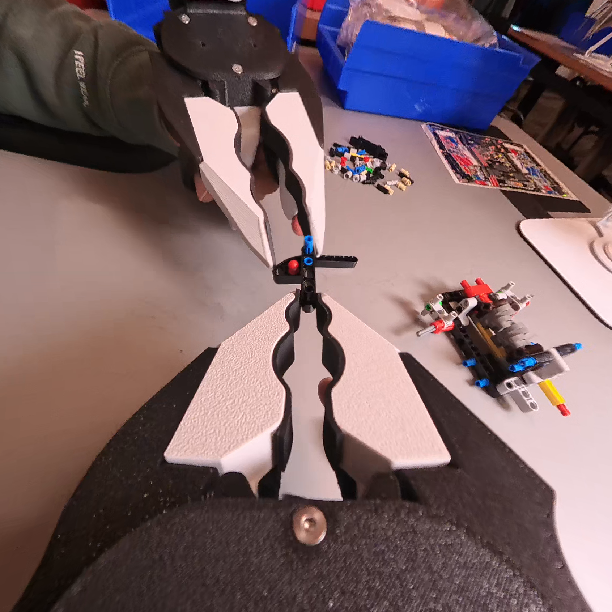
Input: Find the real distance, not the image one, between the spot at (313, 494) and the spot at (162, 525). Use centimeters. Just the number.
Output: 12.2
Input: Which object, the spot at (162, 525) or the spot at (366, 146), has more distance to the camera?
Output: spot at (366, 146)
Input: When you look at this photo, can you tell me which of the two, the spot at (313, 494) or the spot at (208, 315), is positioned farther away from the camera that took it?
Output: spot at (208, 315)
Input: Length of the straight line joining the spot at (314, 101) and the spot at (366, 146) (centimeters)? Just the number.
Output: 22.8
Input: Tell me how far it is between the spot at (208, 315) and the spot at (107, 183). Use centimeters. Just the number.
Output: 17.0
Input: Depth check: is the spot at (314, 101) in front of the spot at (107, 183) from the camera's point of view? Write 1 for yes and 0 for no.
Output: 1
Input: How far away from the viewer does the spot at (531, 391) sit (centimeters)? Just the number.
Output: 21.2
